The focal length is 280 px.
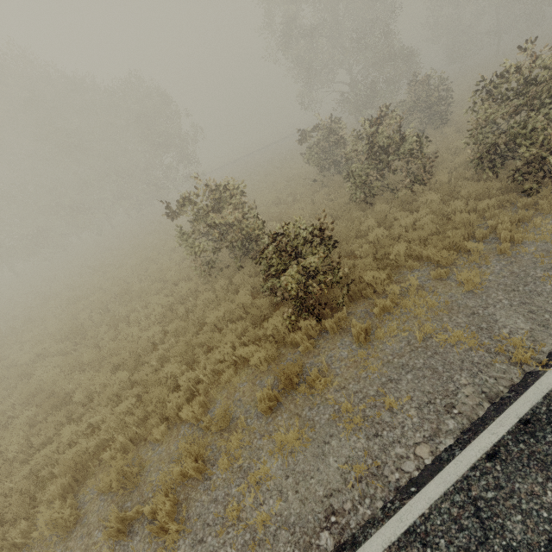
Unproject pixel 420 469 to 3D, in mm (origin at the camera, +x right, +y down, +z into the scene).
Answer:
(1957, 2623, 3738)

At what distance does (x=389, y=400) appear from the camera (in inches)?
180

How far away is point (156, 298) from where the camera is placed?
11.1 m

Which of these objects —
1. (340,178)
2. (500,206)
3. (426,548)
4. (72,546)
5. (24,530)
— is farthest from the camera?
(340,178)

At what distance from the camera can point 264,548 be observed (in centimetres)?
369

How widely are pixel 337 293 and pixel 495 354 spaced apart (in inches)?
135

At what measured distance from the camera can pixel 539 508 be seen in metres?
2.96

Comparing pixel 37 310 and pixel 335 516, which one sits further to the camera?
pixel 37 310

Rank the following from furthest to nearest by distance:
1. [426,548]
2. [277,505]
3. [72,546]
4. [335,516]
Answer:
[72,546] → [277,505] → [335,516] → [426,548]

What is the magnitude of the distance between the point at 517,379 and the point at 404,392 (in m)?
1.61

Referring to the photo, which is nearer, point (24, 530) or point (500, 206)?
point (24, 530)

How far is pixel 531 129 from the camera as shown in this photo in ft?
23.4

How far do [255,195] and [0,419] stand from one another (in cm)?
1626

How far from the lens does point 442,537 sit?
305cm

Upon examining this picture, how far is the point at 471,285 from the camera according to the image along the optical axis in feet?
19.7

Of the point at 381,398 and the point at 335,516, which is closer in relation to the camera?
the point at 335,516

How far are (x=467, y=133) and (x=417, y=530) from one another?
17.5 meters

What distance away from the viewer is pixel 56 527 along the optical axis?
197 inches

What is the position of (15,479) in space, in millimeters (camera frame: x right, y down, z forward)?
(-5543, 4333, 5863)

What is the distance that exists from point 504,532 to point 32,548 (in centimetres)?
727

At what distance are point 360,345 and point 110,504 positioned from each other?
18.1 ft

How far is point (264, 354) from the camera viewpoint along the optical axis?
6.25m

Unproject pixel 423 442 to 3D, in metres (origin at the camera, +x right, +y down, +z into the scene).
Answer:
(2.14, 2.41, 4.00)
